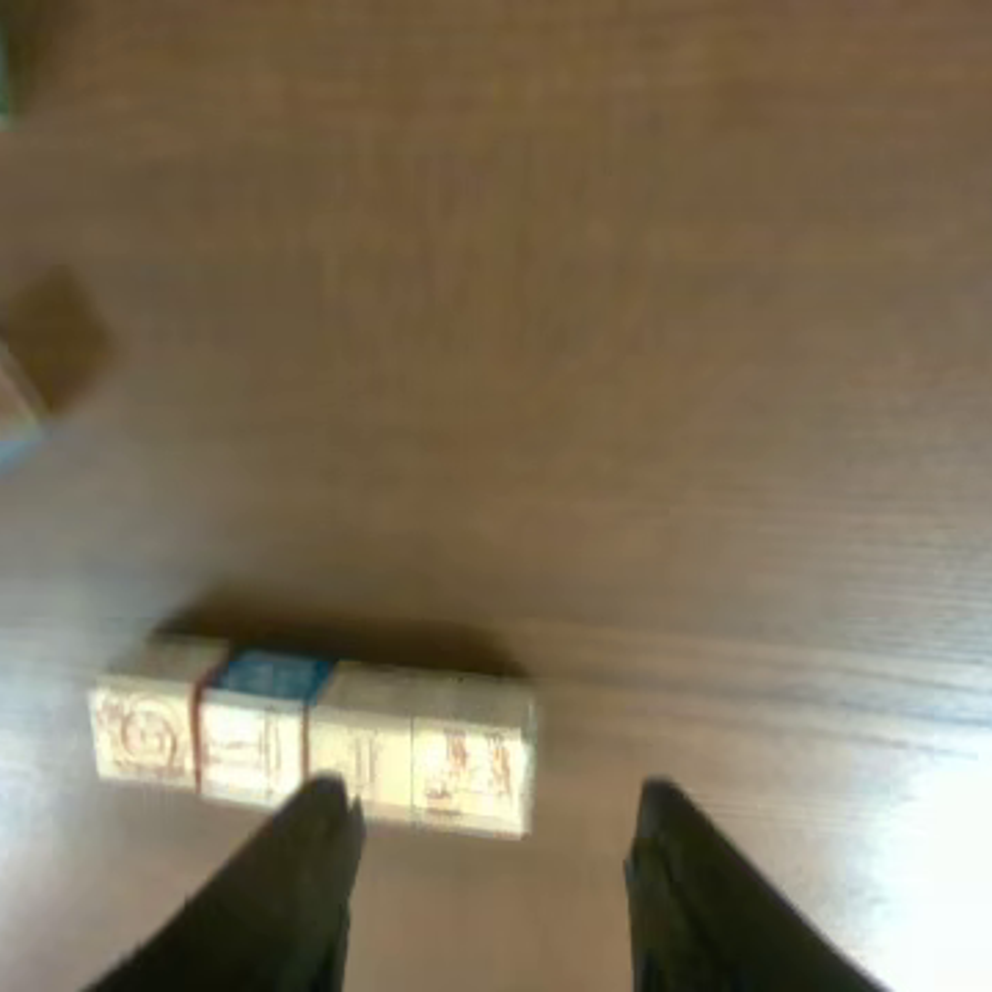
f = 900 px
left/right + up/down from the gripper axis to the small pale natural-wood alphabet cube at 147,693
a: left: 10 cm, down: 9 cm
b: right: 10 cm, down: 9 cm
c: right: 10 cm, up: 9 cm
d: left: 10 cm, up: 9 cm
a
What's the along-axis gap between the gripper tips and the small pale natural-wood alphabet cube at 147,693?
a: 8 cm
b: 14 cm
b
